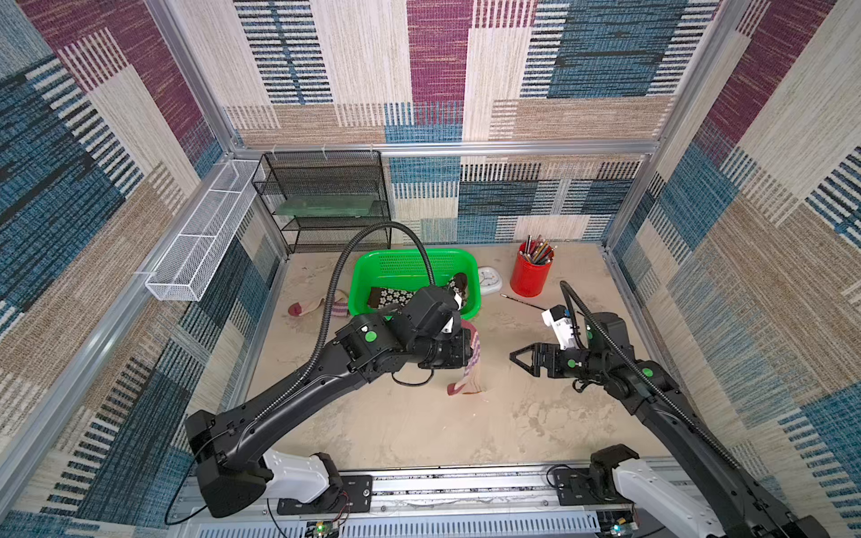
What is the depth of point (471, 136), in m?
0.952
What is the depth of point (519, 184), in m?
1.084
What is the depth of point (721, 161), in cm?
77.7
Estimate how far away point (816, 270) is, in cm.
58.9
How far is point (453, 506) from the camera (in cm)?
74.2
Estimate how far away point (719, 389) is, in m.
0.806
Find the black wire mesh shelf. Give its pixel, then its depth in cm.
(321, 201), 108.1 cm
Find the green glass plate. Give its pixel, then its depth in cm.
(288, 205), 102.8 cm
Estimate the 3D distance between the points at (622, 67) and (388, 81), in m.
0.562
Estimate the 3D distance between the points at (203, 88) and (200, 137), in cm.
11.3
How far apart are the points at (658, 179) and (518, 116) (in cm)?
46.5
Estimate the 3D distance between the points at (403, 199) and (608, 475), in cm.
90.4
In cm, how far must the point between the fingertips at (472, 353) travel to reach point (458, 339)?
10.6
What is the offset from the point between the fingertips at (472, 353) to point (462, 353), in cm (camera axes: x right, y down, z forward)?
-2.8, -2.2, -10.2
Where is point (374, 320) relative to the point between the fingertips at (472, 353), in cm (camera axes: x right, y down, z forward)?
-15.7, -8.9, -19.7
